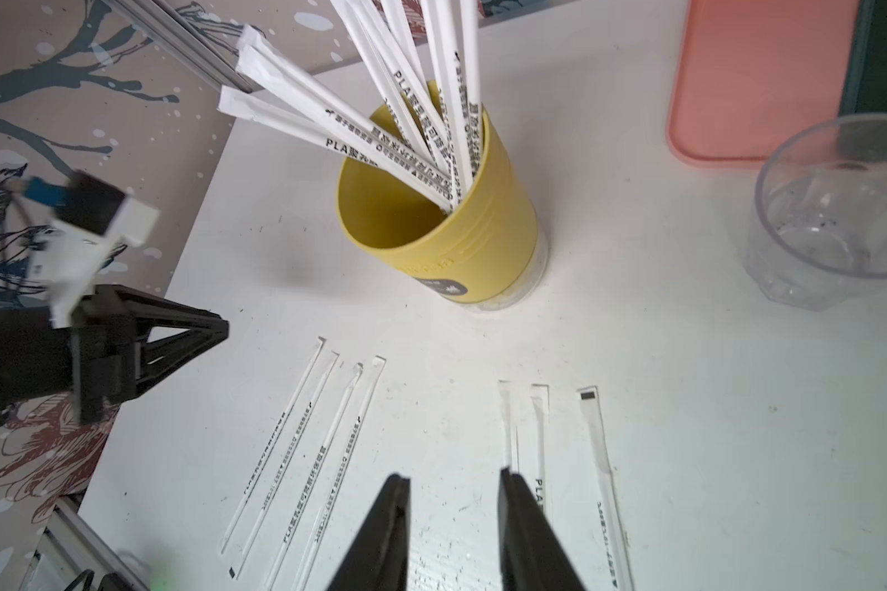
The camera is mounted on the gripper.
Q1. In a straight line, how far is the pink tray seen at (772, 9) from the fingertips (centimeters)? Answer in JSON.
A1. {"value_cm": 43.7}

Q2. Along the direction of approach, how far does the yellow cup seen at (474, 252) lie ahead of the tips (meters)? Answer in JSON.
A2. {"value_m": 0.161}

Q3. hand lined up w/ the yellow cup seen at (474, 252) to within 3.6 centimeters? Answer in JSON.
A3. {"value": true}

